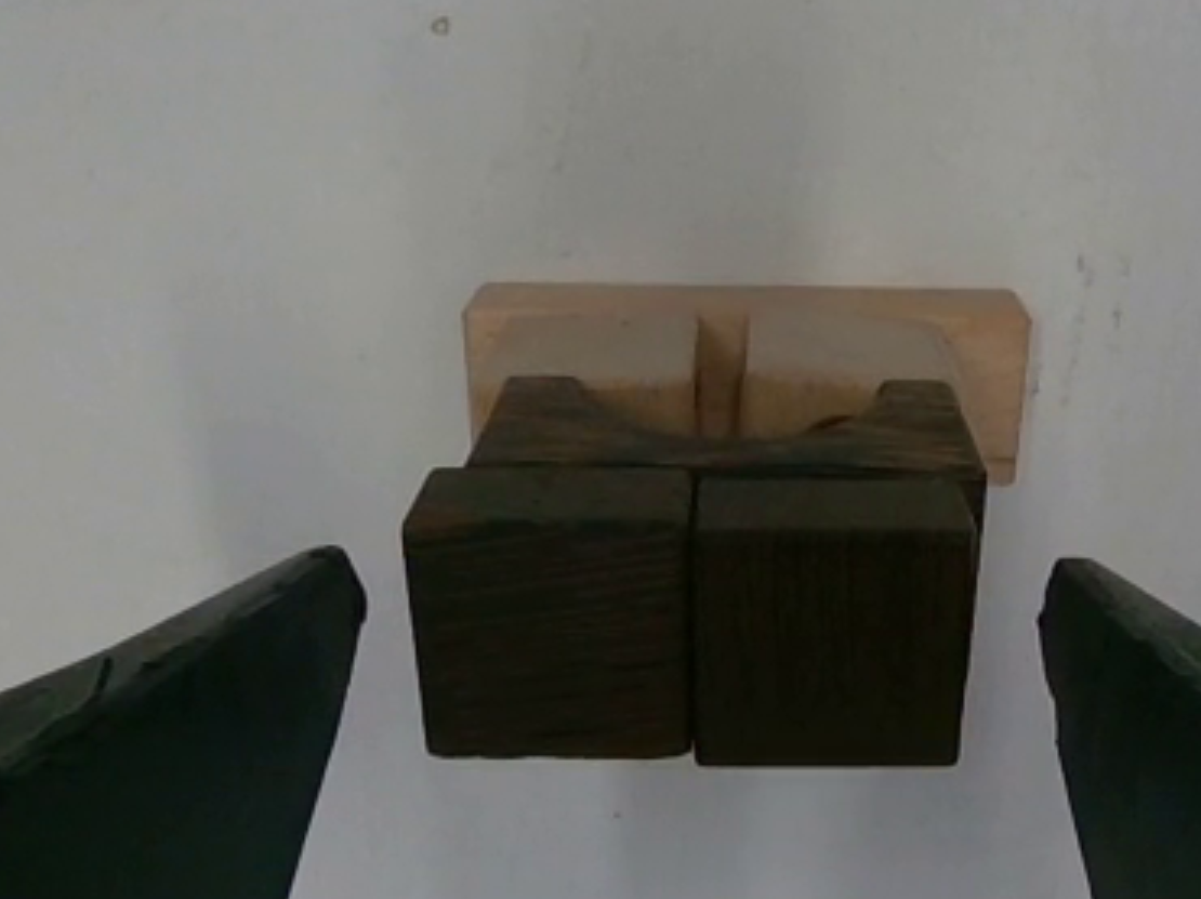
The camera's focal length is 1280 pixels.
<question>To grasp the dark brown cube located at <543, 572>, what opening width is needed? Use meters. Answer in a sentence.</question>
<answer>It measures about 0.028 m.</answer>
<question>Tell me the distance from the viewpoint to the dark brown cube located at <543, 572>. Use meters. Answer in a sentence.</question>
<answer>It's 0.132 m away.</answer>
